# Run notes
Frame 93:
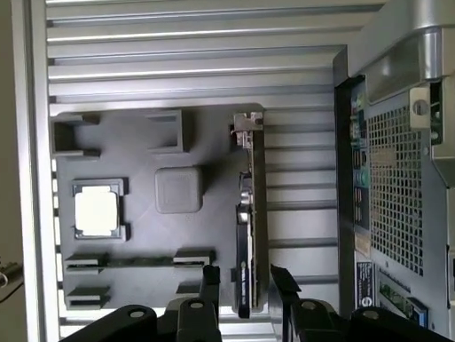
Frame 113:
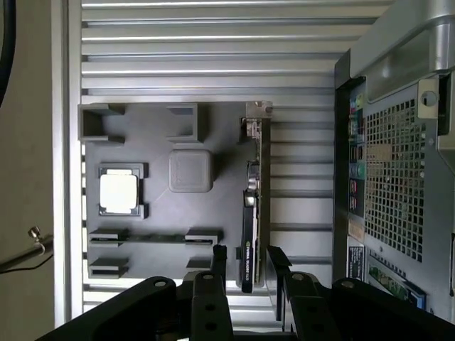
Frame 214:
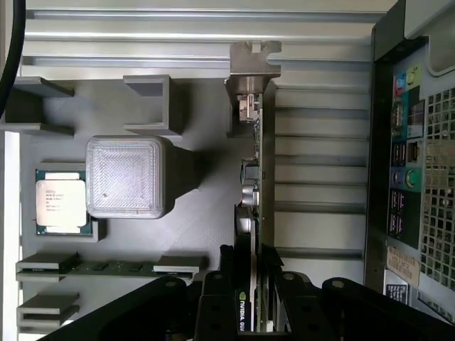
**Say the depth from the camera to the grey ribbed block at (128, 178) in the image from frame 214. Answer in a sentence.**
The photo places the grey ribbed block at (128, 178) in the image from frame 214 at a depth of 94 mm.

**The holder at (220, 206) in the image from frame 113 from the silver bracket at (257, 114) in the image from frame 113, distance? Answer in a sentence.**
Measured point to point, the holder at (220, 206) in the image from frame 113 and the silver bracket at (257, 114) in the image from frame 113 are 152 mm apart.

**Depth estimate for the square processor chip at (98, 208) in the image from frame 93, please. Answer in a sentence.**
The square processor chip at (98, 208) in the image from frame 93 sits 351 mm from the camera.

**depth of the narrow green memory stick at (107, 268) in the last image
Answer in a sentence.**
The z-distance from the camera to the narrow green memory stick at (107, 268) in the last image is 225 mm.

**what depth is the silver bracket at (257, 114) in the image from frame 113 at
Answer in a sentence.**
The distance from the camera to the silver bracket at (257, 114) in the image from frame 113 comes out to 202 mm.

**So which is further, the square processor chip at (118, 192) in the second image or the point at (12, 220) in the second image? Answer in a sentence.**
Looking at the square processor chip at (118, 192) in the second image and the point at (12, 220) in the second image, the one further back is the point at (12, 220) in the second image.

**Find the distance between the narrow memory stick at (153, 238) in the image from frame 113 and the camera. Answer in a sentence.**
The photo places the narrow memory stick at (153, 238) in the image from frame 113 at a depth of 318 mm.

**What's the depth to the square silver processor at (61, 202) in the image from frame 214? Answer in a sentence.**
The distance from the camera to the square silver processor at (61, 202) in the image from frame 214 comes out to 228 mm.

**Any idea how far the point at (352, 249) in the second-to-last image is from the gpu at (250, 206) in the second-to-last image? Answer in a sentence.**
The distance separating the point at (352, 249) in the second-to-last image and the gpu at (250, 206) in the second-to-last image is roughly 142 mm.

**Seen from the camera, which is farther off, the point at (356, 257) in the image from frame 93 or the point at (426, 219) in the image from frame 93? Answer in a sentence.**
Of the point at (356, 257) in the image from frame 93 and the point at (426, 219) in the image from frame 93, the more remote from the camera is the point at (356, 257) in the image from frame 93.

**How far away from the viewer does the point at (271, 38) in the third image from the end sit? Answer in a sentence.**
The range from the camera to the point at (271, 38) in the third image from the end is 360 mm.

